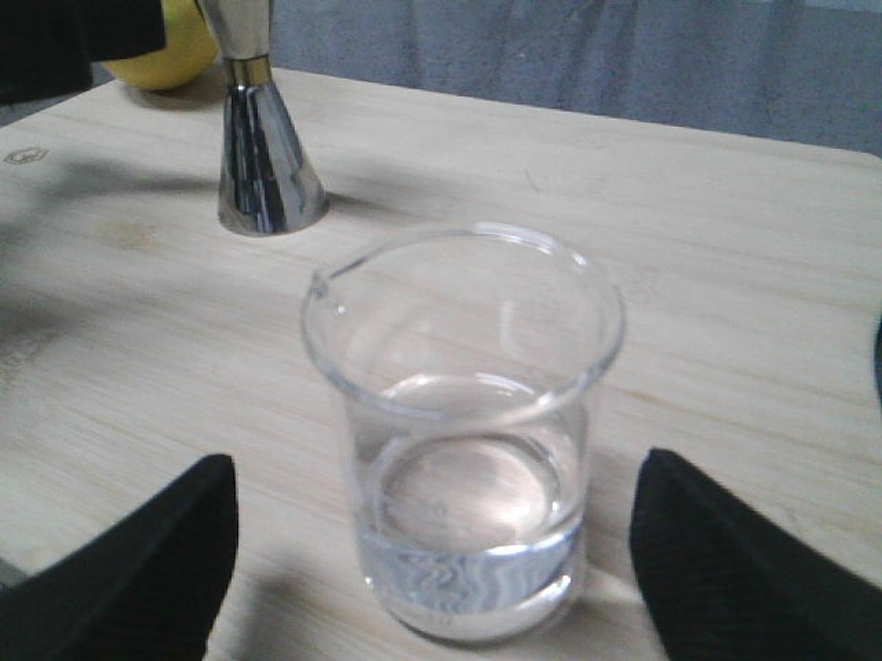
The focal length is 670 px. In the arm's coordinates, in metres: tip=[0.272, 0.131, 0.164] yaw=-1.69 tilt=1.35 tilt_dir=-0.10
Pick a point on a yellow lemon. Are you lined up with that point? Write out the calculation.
Yellow lemon: pixel (188, 54)
Spot straight below the gripper: (458, 582)
Gap right in the picture ≈ -0.118 m
Gap up in the picture ≈ 0.261 m
Picture right, in the arm's axes = (cos(yaw), sin(yaw)) = (cos(-1.69), sin(-1.69)) = (-0.119, -0.993)
Picture up, in the arm's axes = (-sin(yaw), cos(yaw)) = (0.993, -0.119)
Move = gap right · picture right + gap up · picture up = -0.118 · (-0.119, -0.993) + 0.261 · (0.993, -0.119) = (0.273, 0.086) m
Target = tip + move = (0.272, 0.131) + (0.273, 0.086) = (0.545, 0.217) m
Length of the move = √(0.273² + 0.086²) = 0.286 m
Lined up (within 0.02 m)? 0.286 ≥ 0.02, so no
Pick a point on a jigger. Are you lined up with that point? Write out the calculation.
Jigger: pixel (270, 186)
Spot straight below the gripper: (458, 582)
Gap right in the picture ≈ -0.059 m
Gap up in the picture ≈ 0.140 m
Picture right, in the arm's axes = (cos(yaw), sin(yaw)) = (cos(-1.69), sin(-1.69)) = (-0.119, -0.993)
Picture up, in the arm's axes = (-sin(yaw), cos(yaw)) = (0.993, -0.119)
Move = gap right · picture right + gap up · picture up = -0.059 · (-0.119, -0.993) + 0.140 · (0.993, -0.119) = (0.146, 0.042) m
Target = tip + move = (0.272, 0.131) + (0.146, 0.042) = (0.418, 0.173) m
Length of the move = √(0.146² + 0.042²) = 0.152 m
Lined up (within 0.02 m)? 0.152 ≥ 0.02, so no
